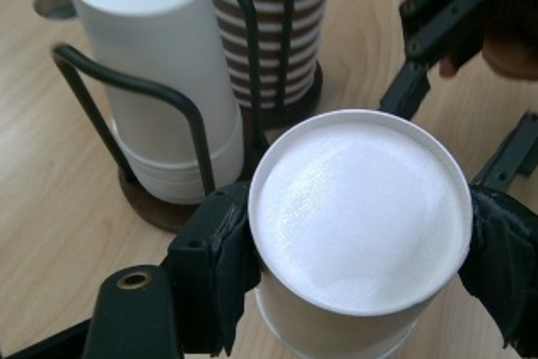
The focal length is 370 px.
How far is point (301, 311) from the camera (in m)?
0.087
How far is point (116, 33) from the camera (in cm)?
14.6
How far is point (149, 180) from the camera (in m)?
0.229
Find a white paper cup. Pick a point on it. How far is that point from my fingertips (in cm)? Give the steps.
Where the fingertips would meet: pixel (350, 211), depth ≈ 11.2 cm
White paper cup: pixel (361, 200), depth ≈ 9.3 cm
Ahead = object depth - fingertip depth = 9.3 - 11.2 = -1.9 cm
Right of the fingertips ≈ 0.1 cm
Down from the fingertips ≈ -0.3 cm
Distance = sqrt(ahead^2 + right^2 + down^2) = sqrt((-1.9)^2 + 0.1^2 + (-0.3)^2) = 1.9 cm
